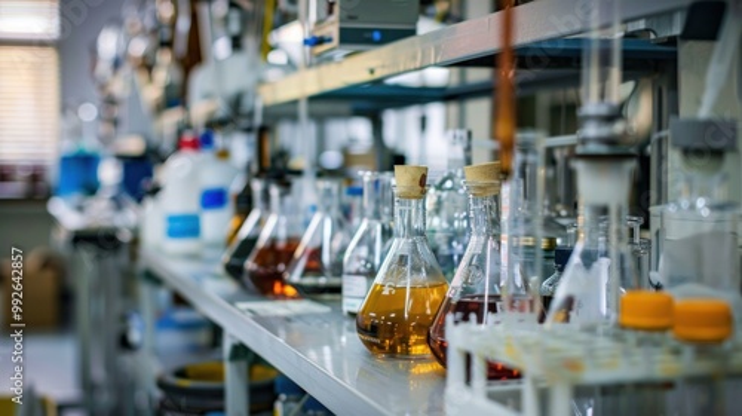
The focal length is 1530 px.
Could you estimate how far the erlenmeyer flask near x=477, y=266 is from the camera? The camera is 5 ft from the erlenmeyer flask near x=477, y=266.
How far is the white plastic bottle near x=181, y=199 away from the yellow bottle cap near x=646, y=311? Roughly 6 ft.
Is the breadth of the yellow bottle cap near x=646, y=311 smaller than 0.3 ft? (yes/no) yes
